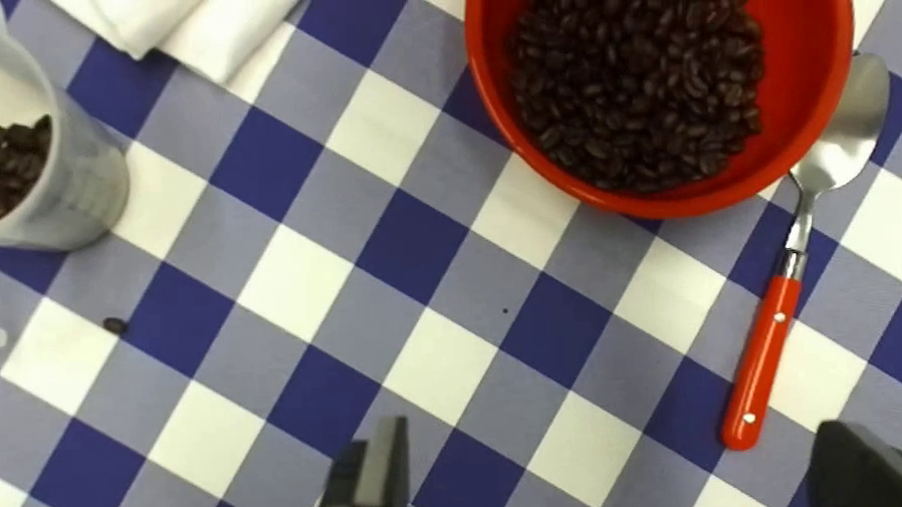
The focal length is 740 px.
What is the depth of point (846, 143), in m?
0.36
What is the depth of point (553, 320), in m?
0.36
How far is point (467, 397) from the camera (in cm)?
36.2
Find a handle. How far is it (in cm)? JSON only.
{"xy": [750, 398], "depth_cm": 35.7}
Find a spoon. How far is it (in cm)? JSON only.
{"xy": [835, 159], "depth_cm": 36.4}
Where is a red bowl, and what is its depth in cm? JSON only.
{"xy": [800, 103], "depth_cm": 33.0}
